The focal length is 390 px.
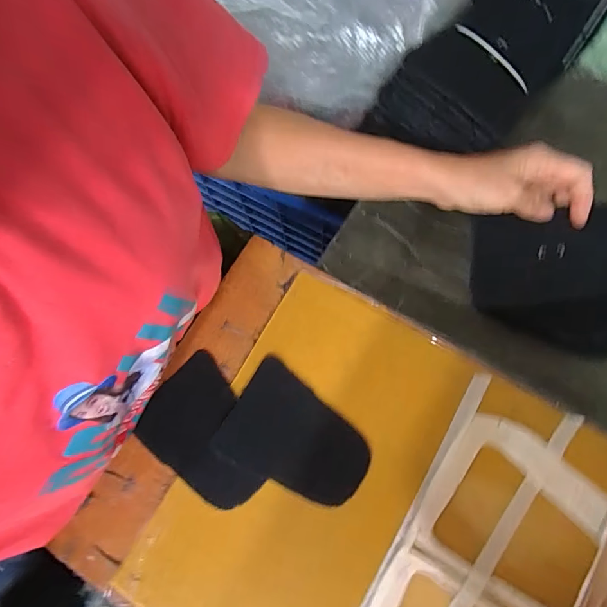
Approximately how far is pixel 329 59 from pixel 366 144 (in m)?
0.086

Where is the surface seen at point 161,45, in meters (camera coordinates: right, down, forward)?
(-0.084, -0.153, 0.233)

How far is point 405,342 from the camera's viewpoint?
393mm

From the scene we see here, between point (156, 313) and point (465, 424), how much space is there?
0.296 meters

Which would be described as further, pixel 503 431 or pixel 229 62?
pixel 503 431

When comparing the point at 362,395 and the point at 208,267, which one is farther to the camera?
the point at 362,395

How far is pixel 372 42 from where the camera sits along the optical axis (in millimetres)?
350

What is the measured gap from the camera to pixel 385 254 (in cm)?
45.4

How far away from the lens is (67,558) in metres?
0.361

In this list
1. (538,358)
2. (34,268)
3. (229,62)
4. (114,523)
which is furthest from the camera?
(538,358)

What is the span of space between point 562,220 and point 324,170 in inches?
8.56

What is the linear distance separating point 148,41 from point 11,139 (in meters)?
0.102

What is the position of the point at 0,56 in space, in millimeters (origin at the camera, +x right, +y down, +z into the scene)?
(-121, -99, 157)

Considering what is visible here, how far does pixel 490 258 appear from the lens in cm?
37.8

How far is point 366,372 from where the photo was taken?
1.268 ft

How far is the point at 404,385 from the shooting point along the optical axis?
1.262 feet

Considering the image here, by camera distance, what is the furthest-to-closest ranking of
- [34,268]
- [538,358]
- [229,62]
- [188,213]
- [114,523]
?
[538,358], [114,523], [229,62], [188,213], [34,268]

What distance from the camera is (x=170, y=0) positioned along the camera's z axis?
9.39 inches

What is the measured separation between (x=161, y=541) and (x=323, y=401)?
0.196 metres

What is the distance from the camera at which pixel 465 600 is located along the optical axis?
0.341 m

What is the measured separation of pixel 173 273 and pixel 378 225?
0.943 ft

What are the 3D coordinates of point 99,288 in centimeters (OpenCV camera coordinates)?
(-10.8, -0.8, 20.8)

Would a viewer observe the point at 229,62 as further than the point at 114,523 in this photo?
No
